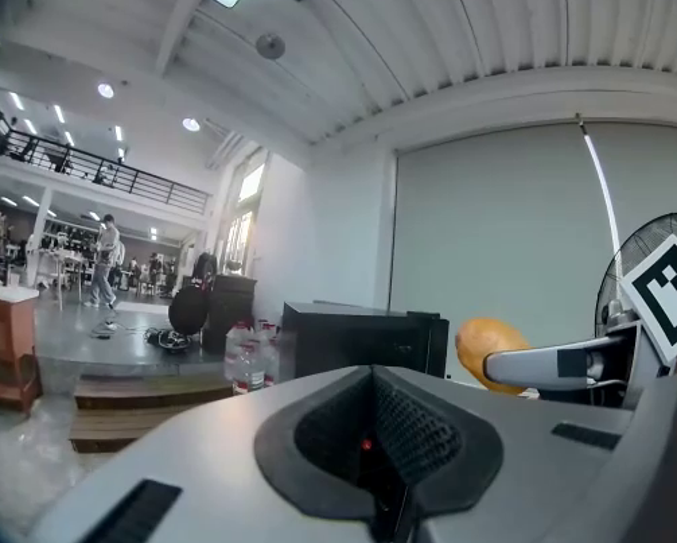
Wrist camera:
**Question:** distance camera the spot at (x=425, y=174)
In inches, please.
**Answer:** 72.3 inches

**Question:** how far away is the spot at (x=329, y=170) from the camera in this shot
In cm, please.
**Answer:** 249.0 centimetres

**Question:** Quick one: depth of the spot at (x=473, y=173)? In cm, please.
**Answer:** 150.7 centimetres

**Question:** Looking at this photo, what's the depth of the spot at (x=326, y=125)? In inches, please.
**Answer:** 90.8 inches

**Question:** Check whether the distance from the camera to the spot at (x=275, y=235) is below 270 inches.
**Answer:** yes

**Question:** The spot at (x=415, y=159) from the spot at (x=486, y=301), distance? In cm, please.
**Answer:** 163.0 centimetres

